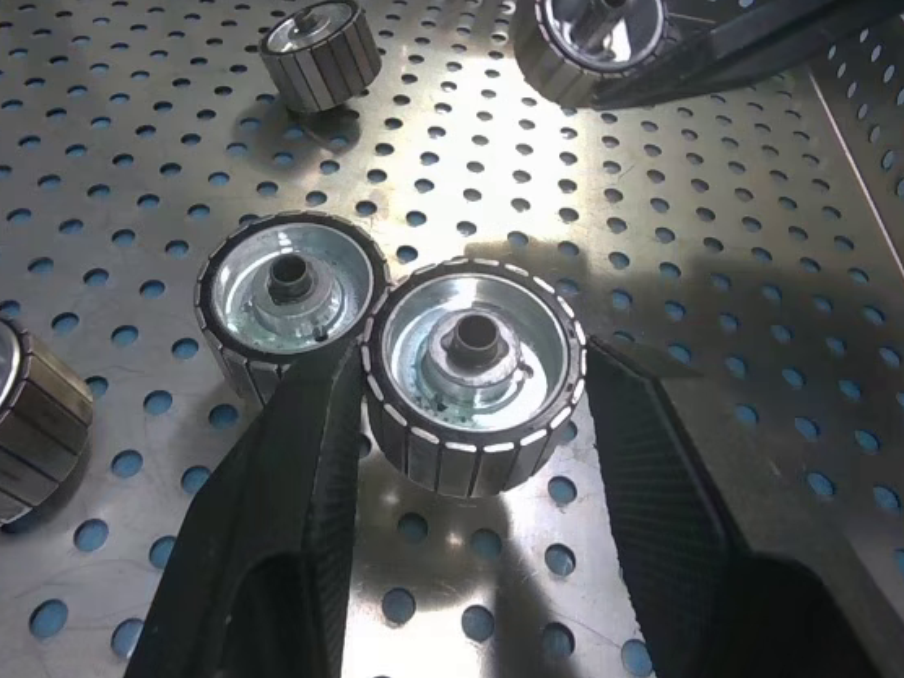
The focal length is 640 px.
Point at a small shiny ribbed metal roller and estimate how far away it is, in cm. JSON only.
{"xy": [319, 54], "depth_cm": 19.2}
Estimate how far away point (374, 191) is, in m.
0.191
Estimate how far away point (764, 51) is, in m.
0.145
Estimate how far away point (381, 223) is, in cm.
18.2
